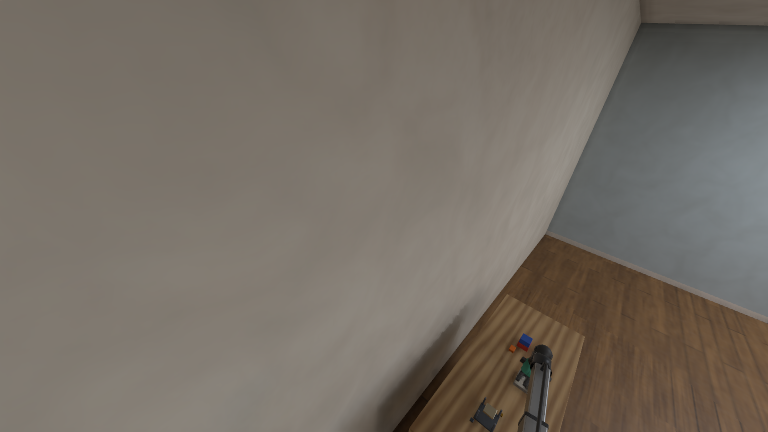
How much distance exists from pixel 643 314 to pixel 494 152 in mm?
3501

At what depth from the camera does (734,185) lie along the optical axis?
3.280 m

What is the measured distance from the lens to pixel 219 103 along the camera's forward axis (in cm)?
37.5

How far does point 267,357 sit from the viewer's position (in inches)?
25.49

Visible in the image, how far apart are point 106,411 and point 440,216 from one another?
3.135ft

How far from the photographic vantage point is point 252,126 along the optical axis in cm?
41.9

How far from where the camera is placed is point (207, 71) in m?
0.351

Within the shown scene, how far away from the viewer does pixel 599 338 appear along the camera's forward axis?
2875 mm

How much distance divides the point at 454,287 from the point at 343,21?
1.480 m

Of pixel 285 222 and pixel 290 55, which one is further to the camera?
pixel 285 222

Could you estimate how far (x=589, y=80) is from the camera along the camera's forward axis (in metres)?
2.325

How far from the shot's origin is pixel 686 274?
3.763 m

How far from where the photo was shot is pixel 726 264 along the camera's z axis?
3499 mm

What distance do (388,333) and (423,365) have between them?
0.873 meters

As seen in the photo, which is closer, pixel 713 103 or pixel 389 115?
pixel 389 115

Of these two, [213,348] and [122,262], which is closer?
[122,262]

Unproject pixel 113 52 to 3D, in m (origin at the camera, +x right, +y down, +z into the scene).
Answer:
(-0.271, -0.164, 0.286)

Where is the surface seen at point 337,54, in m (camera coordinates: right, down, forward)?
(-0.078, -0.270, 0.479)

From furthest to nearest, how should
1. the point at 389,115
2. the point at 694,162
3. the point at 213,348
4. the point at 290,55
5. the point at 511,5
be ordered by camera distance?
the point at 694,162, the point at 511,5, the point at 389,115, the point at 213,348, the point at 290,55

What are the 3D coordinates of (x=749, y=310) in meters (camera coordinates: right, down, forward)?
(4.451, 1.151, 3.483)

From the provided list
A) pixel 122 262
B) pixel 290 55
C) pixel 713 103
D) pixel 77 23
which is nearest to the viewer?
pixel 77 23

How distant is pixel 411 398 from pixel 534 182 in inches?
72.35

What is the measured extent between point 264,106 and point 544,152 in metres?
2.171
